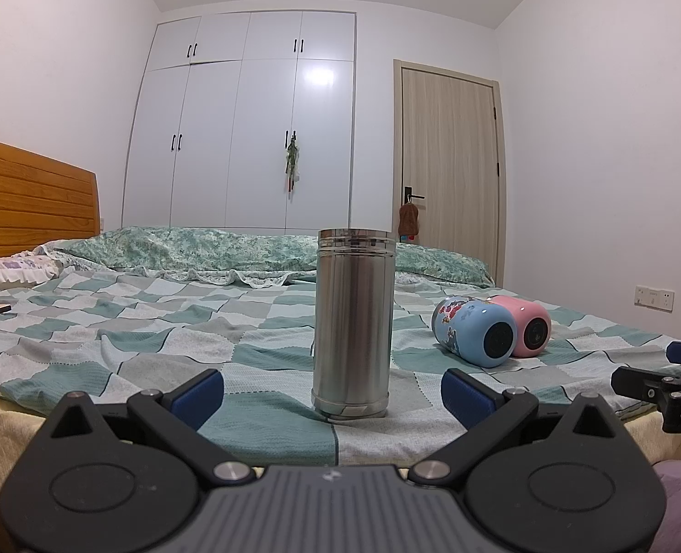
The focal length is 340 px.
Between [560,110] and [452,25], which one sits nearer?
[560,110]

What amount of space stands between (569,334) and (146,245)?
4.500 ft

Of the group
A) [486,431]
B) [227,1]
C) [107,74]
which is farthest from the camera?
[227,1]

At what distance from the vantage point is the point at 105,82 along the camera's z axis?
5.541ft

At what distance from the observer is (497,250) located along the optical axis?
2538 mm

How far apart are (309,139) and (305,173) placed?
262mm

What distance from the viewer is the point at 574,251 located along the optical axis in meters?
1.757

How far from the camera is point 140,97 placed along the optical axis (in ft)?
7.167

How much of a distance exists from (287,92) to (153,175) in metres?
1.193

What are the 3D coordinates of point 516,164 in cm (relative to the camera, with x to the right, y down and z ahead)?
(140.3, -90.1, 236.5)

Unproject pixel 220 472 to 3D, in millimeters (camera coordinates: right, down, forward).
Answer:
(-24, 40, 59)

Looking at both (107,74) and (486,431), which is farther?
(107,74)

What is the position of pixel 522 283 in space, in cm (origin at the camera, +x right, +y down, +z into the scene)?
(137.6, 4.2, 233.5)

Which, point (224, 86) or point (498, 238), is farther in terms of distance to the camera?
point (498, 238)

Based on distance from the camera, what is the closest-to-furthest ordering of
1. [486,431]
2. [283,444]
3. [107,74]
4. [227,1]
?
[486,431]
[283,444]
[107,74]
[227,1]

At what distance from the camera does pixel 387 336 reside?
264 mm

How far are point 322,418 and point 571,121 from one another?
232.5 cm

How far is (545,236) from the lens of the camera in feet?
6.746

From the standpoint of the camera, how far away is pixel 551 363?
389 mm

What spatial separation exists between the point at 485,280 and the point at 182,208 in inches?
81.87

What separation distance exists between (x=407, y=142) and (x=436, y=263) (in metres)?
1.514

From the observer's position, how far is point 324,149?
2357 mm

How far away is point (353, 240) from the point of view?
10.09 inches
